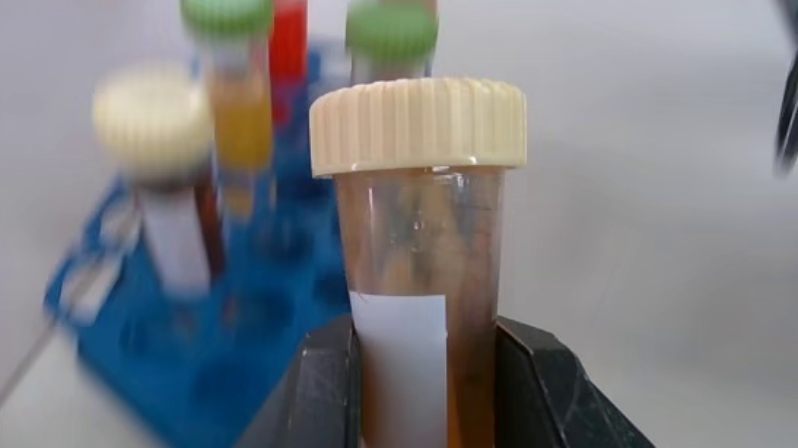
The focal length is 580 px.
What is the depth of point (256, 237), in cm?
25.7
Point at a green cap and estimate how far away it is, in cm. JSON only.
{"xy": [223, 5], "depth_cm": 21.4}
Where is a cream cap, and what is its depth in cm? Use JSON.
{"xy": [431, 121], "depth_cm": 7.8}
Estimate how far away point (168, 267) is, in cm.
23.2
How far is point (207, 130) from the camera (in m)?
0.186
